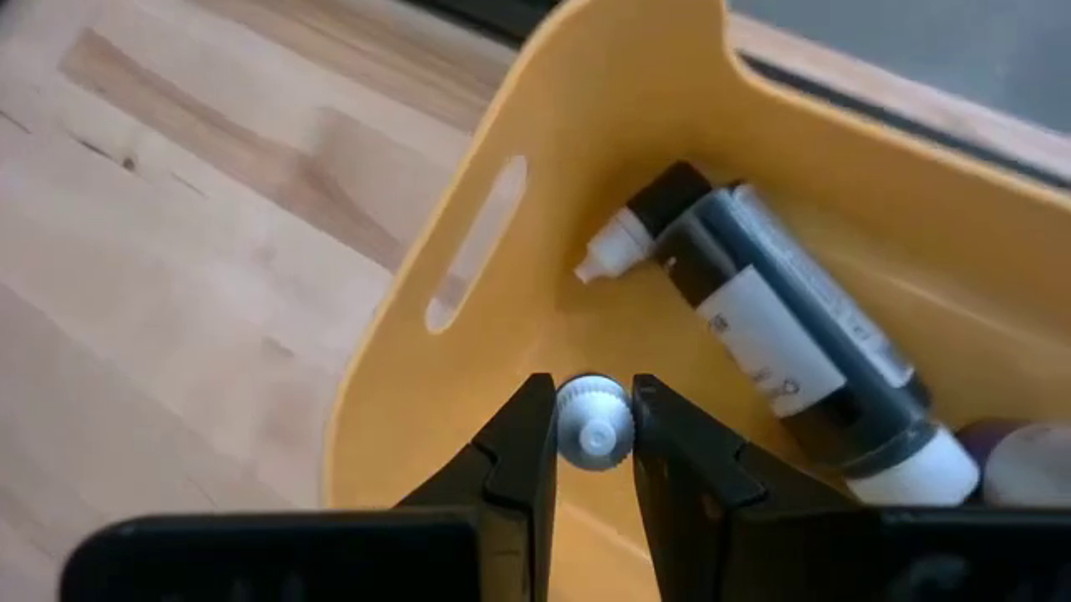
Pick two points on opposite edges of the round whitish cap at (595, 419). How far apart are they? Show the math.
Physical span ≈ 1.8 cm
Edge pixels: (595, 375), (595, 470)
Apparent span = 470 − 375 = 95 px
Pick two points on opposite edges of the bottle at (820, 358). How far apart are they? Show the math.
Physical span ≈ 3.2 cm
Edge pixels: (768, 400), (869, 320)
Apparent span = √((869 − 768)² + (400 − 320)²) = 129 px
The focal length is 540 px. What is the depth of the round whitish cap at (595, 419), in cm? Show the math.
Distance = focal length × physical span ÷ apparent span = 540 × 1.8 ÷ 95 = 10.2 cm
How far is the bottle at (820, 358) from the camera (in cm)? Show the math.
Distance = focal length × physical span ÷ apparent span = 540 × 3.2 ÷ 129 = 13.4 cm
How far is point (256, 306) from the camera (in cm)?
20.6
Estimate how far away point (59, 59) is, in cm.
24.7
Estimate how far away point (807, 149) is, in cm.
13.8
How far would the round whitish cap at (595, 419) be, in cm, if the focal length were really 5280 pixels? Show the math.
Distance = focal length × physical span ÷ apparent span = 5280 × 1.8 ÷ 95 = 100.0 cm
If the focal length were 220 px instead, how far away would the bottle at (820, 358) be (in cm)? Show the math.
Distance = focal length × physical span ÷ apparent span = 220 × 3.2 ÷ 129 = 5.5 cm
